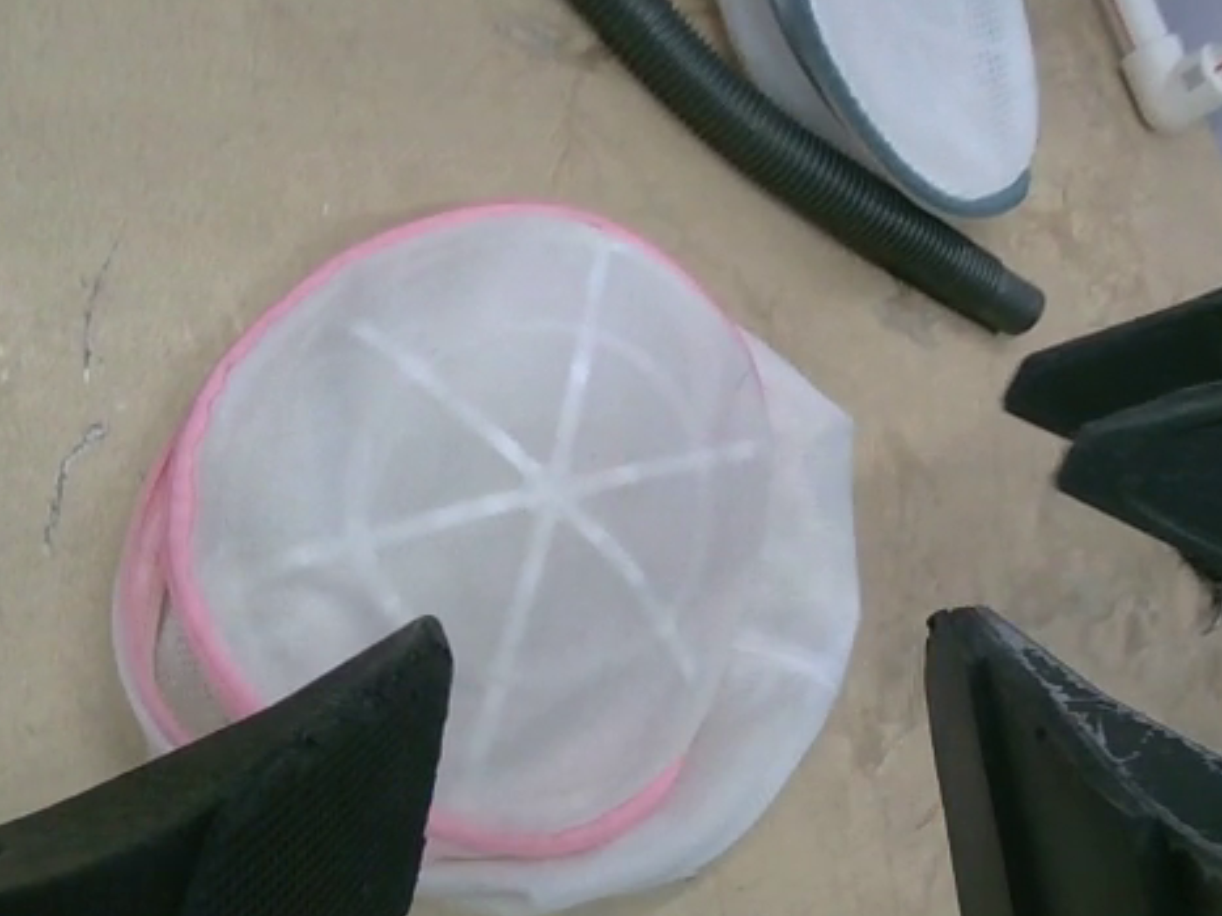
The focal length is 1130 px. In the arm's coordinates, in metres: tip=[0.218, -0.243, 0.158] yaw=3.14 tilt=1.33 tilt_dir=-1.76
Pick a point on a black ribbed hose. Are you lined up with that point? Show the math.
Black ribbed hose: at (807, 171)
Going straight down, the gripper lands at: (324, 770)
Offset right in the picture ≈ 0.126 m
Offset up in the picture ≈ 0.216 m
Picture right, in the arm's axes = (cos(yaw), sin(yaw)) = (cos(3.14), sin(3.14)) = (-1.000, 0.002)
Picture up, in the arm's axes = (-sin(yaw), cos(yaw)) = (-0.002, -1.000)
Move = offset right × picture right + offset up × picture up = 0.126 × (-1.000, 0.002) + 0.216 × (-0.002, -1.000) = (-0.126, -0.216) m
Target = tip + move = (0.218, -0.243) + (-0.126, -0.216) = (0.092, -0.459) m
Distance to move = √((-0.126)² + (-0.216)²) = 0.250 m
Lined up (within 0.02 m)? 0.250 ≥ 0.02, so no
